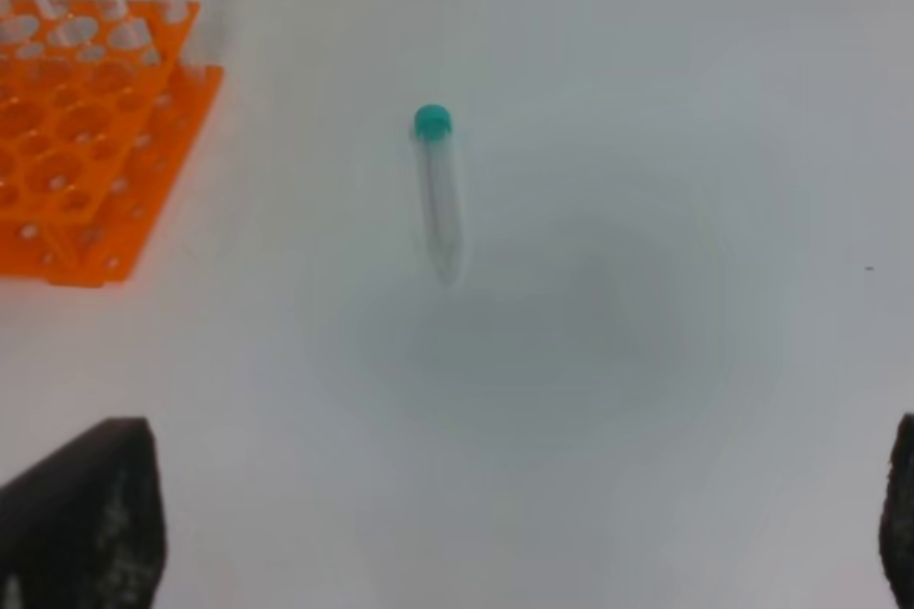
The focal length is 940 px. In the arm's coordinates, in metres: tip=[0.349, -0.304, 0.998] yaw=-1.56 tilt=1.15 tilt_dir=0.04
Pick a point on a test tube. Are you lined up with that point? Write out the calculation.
Test tube: pixel (440, 201)
Going straight down, the gripper lands: below the picture
Gap right in the picture: about -0.036 m
Gap up in the picture: about 0.300 m
Picture right, in the arm's axes = (cos(yaw), sin(yaw)) = (cos(-1.56), sin(-1.56)) = (0.011, -1.000)
Picture up, in the arm's axes = (-sin(yaw), cos(yaw)) = (1.000, 0.011)
Move = gap right * picture right + gap up * picture up = -0.036 * (0.011, -1.000) + 0.300 * (1.000, 0.011) = (0.300, 0.039) m
Target = tip + move = (0.349, -0.304) + (0.300, 0.039) = (0.649, -0.265) m
Distance to move = sqrt(0.300^2 + 0.039^2) = 0.303 m
Lined up (within 0.02 m)? 0.303 >= 0.02, so no
